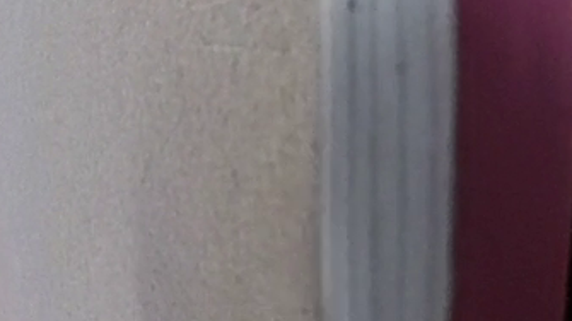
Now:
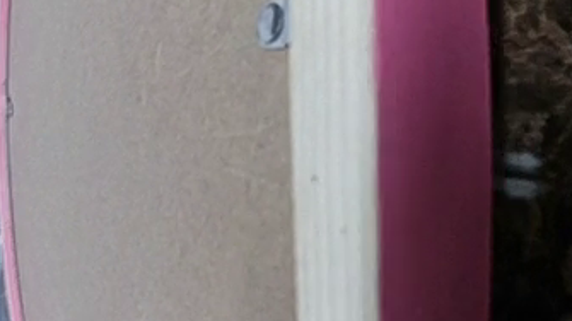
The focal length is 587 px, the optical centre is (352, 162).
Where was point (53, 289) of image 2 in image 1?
[18, 240]
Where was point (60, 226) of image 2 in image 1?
[27, 169]
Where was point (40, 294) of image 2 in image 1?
[4, 246]
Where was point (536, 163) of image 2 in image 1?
out of view
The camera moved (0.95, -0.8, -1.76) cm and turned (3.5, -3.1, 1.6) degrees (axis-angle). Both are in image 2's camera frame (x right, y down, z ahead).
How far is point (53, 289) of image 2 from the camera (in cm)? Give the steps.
Same point in image 1: (18, 240)
Lens distortion: too large to triangulate
Estimated depth: about 22.1 cm
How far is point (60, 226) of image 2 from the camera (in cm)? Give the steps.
Same point in image 1: (27, 169)
Lens distortion: too large to triangulate
Estimated depth: about 20.5 cm
